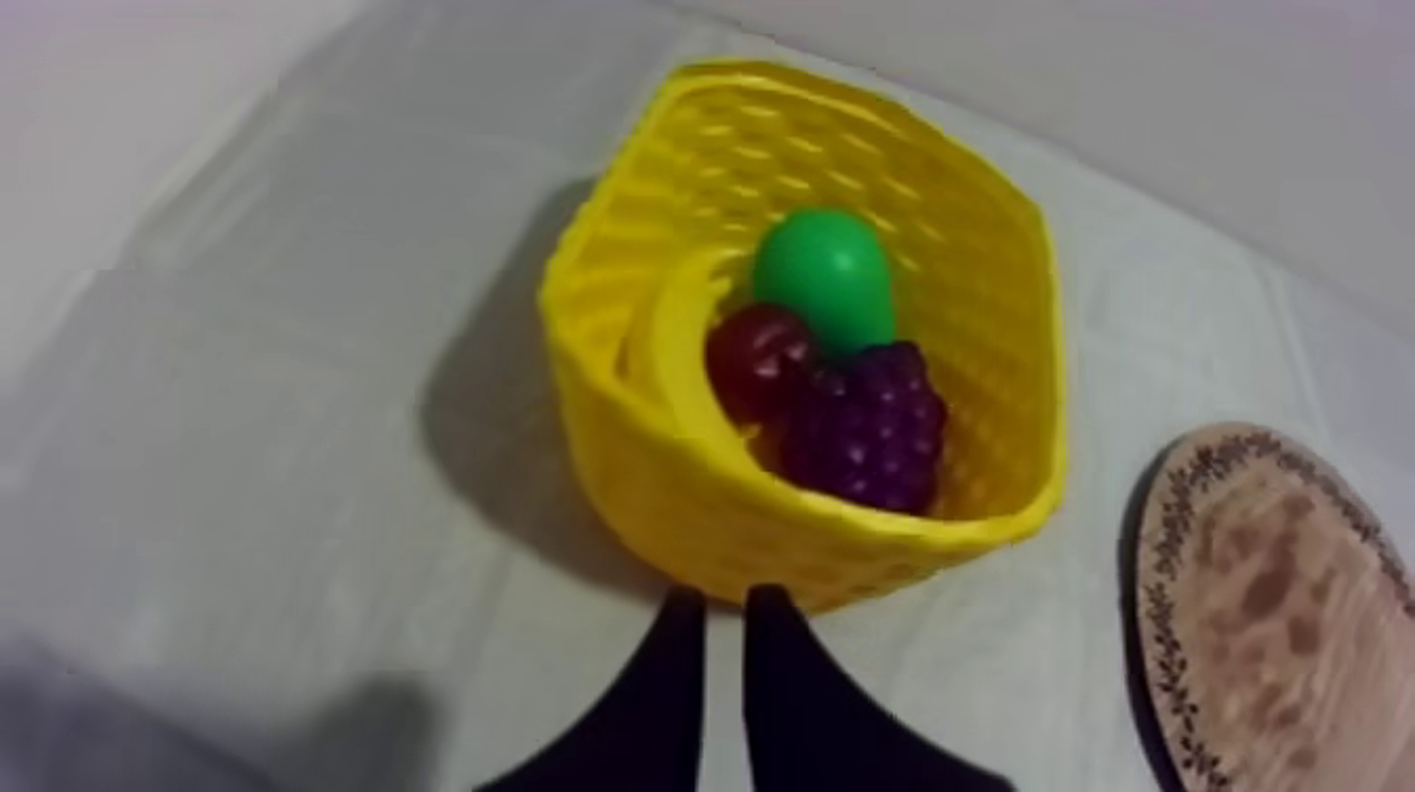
To fit around the pear @ (828,274), the fingers should spread 2.6 inches.
From the lens, the small red fruit @ (761,359) is about 13.6 inches away.
The distance between the lens and the banana @ (672,348) is 13.9 inches.
